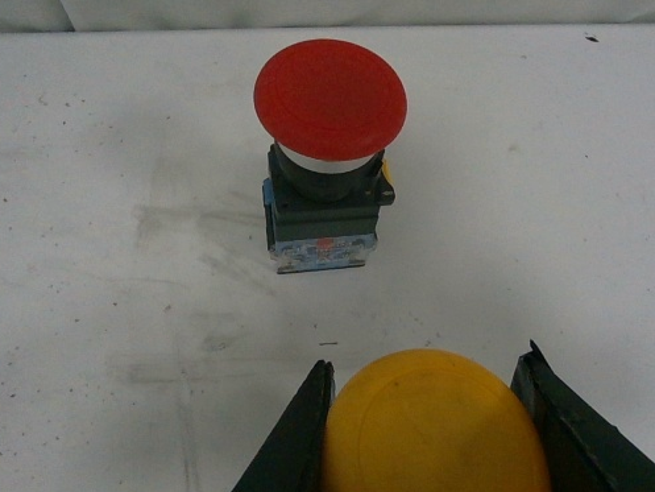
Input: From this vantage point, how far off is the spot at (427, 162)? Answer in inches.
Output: 8.5
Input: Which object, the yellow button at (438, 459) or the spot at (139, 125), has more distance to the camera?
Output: spot at (139, 125)
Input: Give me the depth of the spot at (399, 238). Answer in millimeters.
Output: 199
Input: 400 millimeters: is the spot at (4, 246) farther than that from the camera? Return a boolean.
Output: false
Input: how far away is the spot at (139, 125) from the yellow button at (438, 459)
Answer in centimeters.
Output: 18.2
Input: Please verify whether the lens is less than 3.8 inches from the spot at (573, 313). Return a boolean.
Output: false
